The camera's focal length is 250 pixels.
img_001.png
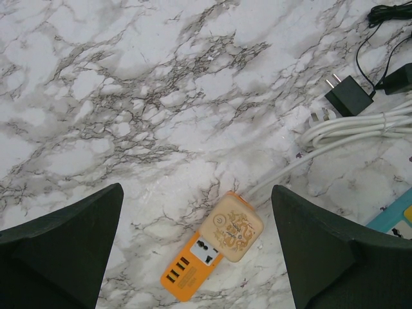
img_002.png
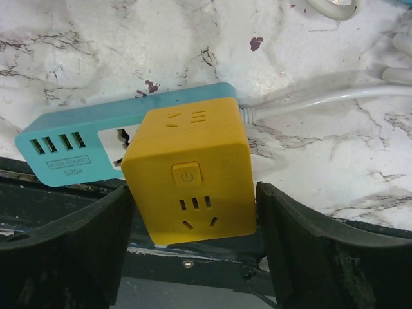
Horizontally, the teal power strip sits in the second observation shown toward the left.
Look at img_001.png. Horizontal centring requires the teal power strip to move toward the left.
